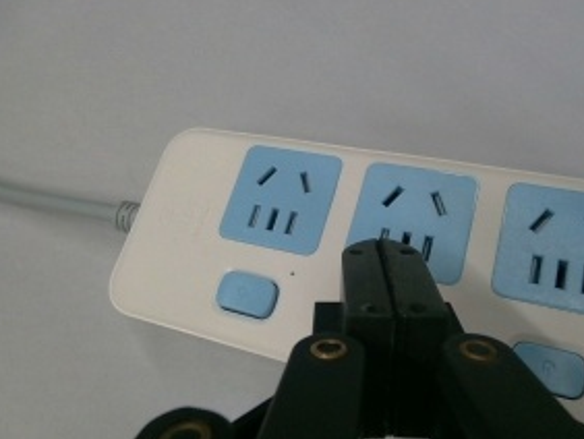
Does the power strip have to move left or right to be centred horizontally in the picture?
Left
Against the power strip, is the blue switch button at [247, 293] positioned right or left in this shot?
Left
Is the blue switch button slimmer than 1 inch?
Yes
